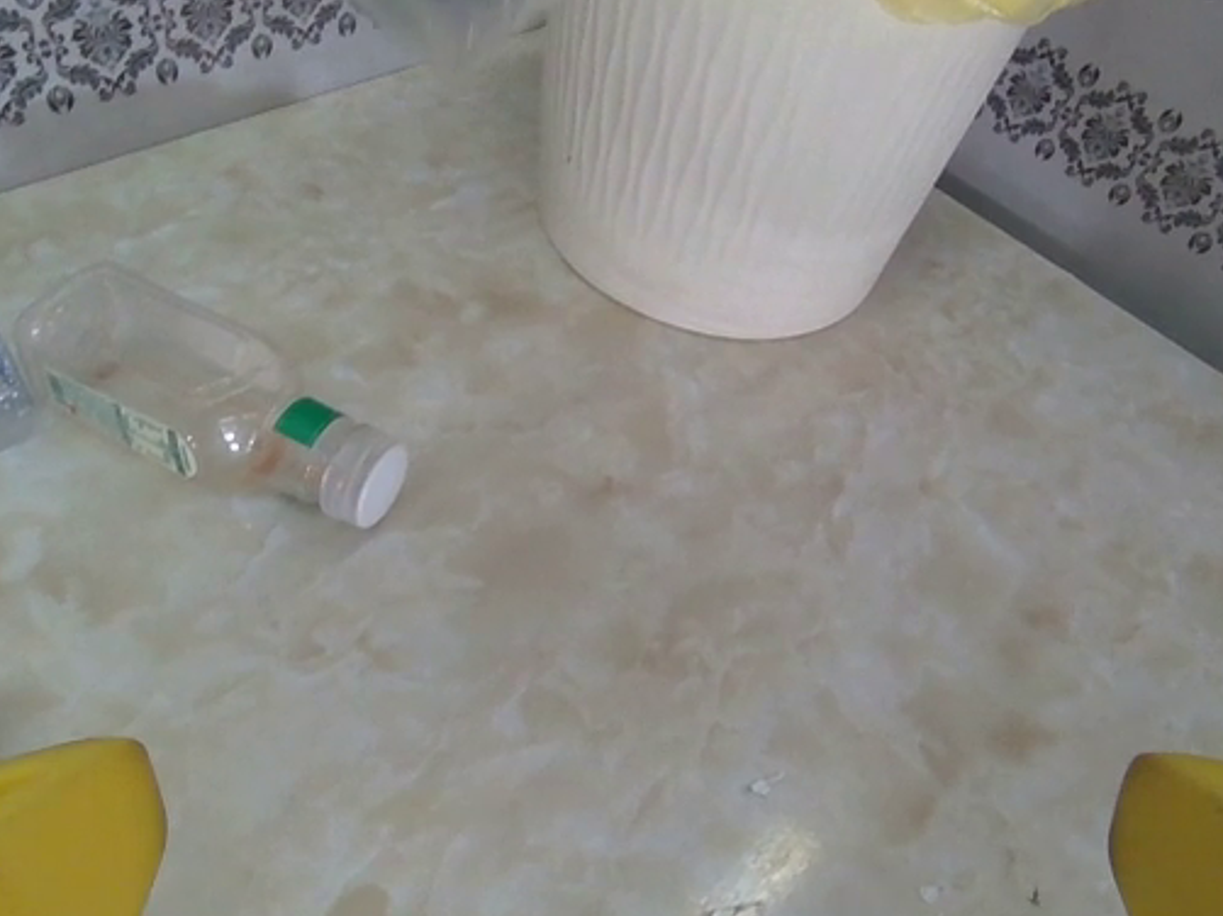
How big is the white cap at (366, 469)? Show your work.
True size: about 3.8 cm
Edge pixels: (342, 519), (384, 434)
Apparent size = sqrt((384 - 342)^2 + (519 - 434)^2) = 95 px
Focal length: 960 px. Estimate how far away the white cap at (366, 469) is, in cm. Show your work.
Depth = focal length * true size / apparent size = 960 * 3.8 / 95 = 38.4 cm
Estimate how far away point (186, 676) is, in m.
0.361
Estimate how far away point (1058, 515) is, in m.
0.501
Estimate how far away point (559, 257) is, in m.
0.557
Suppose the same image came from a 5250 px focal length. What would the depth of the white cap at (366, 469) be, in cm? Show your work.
Depth = focal length * true size / apparent size = 5250 * 3.8 / 95 = 210.0 cm
